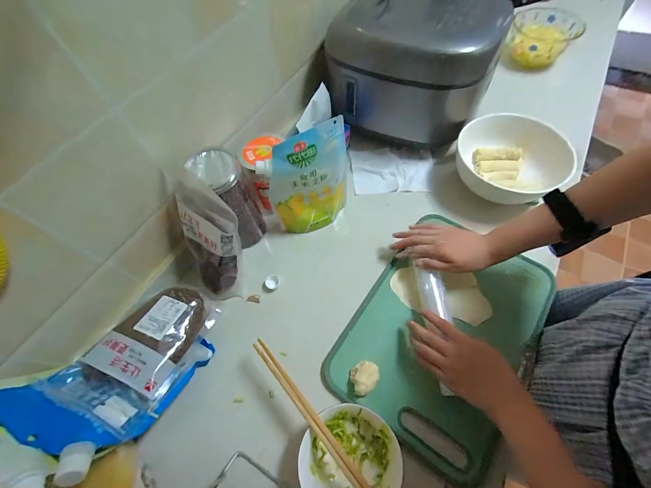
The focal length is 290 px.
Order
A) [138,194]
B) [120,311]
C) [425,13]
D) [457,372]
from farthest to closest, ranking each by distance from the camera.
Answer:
[425,13], [120,311], [138,194], [457,372]

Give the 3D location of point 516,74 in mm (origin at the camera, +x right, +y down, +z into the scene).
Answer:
(493, -439, 744)

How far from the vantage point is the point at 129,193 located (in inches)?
16.21

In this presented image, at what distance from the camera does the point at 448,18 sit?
1.902ft

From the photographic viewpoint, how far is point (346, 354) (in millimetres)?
457

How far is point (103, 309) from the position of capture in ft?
1.48

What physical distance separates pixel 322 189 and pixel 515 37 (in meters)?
0.72

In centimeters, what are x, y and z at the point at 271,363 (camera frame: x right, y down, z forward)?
(-7.5, 16.7, 40.1)

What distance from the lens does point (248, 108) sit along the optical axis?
531 millimetres

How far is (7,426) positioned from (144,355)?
0.443 ft

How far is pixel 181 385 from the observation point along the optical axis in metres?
0.42

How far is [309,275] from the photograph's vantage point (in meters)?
0.53

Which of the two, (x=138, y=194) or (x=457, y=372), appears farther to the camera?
(x=138, y=194)

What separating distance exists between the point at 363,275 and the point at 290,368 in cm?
20.5

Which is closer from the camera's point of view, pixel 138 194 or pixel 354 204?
pixel 138 194

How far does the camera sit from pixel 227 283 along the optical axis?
0.51 m

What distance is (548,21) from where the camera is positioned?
2.592 feet

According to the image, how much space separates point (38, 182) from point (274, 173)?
0.28 m

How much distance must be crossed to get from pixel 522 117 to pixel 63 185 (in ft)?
2.50

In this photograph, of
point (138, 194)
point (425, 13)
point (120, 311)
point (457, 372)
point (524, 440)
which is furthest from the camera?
point (425, 13)

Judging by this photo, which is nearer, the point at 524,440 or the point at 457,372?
the point at 524,440

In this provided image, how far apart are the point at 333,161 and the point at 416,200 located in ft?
0.72

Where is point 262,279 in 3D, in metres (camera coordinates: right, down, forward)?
(-0.115, 0.065, 0.523)
